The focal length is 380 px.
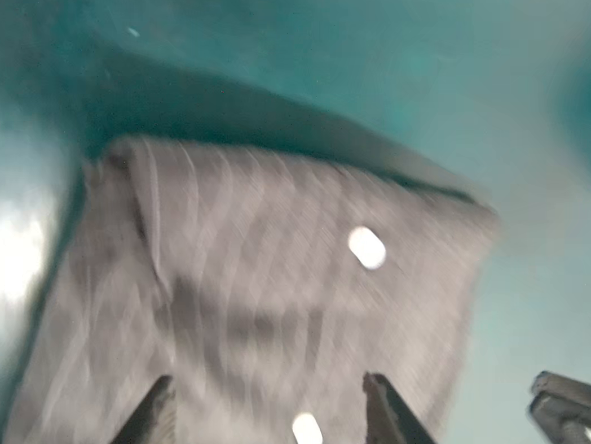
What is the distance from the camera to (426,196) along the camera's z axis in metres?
0.19

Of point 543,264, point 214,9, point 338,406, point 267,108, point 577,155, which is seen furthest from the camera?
point 543,264

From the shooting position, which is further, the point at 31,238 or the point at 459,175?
the point at 459,175

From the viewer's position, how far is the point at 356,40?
5.93 inches

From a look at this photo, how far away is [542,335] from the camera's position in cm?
38.7

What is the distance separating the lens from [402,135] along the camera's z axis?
18.5cm

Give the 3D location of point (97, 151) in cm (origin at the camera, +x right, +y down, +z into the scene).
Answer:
(-6.6, -2.2, 12.1)

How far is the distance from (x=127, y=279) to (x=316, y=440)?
12.9 cm

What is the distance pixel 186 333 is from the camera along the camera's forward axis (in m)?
0.14

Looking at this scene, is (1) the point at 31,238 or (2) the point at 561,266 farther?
(2) the point at 561,266

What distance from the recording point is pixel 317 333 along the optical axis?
17.3 cm

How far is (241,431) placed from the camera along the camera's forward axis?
17.3 cm

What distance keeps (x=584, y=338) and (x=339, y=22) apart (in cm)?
47.0

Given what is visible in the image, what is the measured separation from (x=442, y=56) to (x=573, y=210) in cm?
20.7

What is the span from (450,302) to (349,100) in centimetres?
12.0

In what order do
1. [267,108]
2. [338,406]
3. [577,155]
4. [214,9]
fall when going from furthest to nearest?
[577,155] → [338,406] → [267,108] → [214,9]

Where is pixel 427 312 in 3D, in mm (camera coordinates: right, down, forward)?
(68, 43, 207)

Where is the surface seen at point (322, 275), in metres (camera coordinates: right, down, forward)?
(0.011, 0.020, 0.163)

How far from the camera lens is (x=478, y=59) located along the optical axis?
0.19m

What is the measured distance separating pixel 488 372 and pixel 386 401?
0.32m

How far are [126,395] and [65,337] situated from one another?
0.03 metres

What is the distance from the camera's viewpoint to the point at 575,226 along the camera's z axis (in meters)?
0.32

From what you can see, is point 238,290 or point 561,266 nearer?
point 238,290
